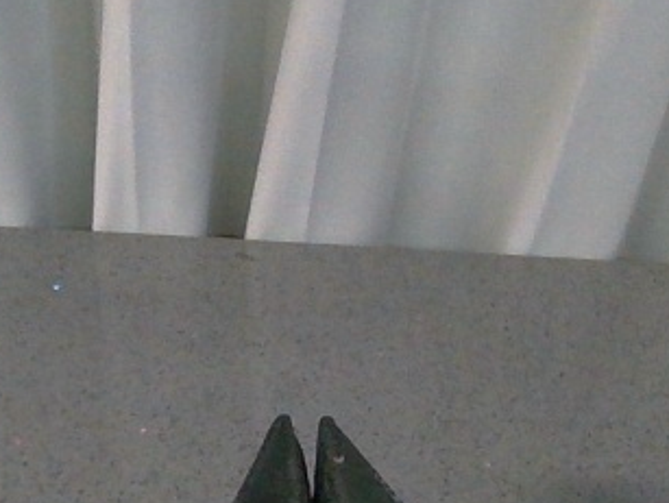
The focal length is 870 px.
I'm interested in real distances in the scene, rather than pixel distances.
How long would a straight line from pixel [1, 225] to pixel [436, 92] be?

approximately 0.337 m

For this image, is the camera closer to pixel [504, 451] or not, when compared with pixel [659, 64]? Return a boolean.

true

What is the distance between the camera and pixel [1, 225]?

approximately 0.634 m

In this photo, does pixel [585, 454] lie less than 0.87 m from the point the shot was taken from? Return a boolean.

true

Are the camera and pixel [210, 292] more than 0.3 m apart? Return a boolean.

true

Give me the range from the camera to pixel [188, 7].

approximately 0.568 m

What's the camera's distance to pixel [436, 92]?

approximately 0.638 m

